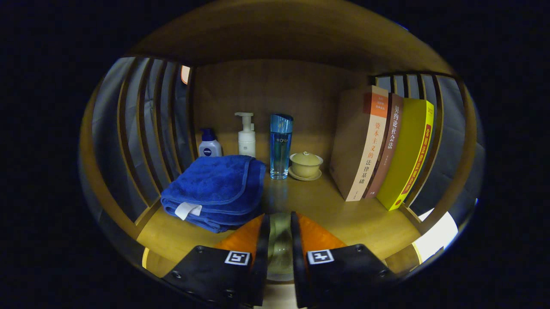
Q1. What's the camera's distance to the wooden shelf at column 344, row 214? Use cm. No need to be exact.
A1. 24 cm

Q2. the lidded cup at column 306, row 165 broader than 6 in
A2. no

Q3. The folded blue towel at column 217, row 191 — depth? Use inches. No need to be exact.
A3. 8 in

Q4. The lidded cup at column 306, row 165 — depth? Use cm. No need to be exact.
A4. 33 cm

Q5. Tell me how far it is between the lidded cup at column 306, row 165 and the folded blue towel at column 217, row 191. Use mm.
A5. 210 mm

